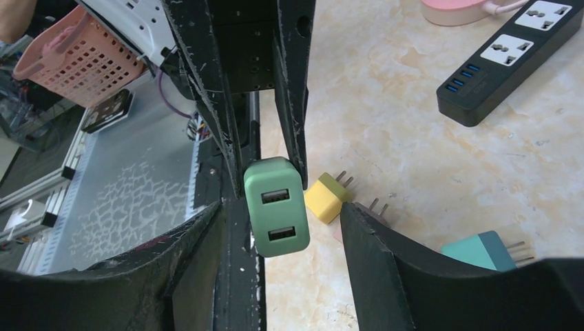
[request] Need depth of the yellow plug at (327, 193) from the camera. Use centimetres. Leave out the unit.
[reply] 33.2
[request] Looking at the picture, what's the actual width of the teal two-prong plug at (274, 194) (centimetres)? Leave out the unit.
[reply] 2.5
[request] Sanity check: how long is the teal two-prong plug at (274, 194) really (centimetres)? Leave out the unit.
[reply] 4.6
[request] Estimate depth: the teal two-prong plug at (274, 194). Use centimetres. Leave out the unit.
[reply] 13.4
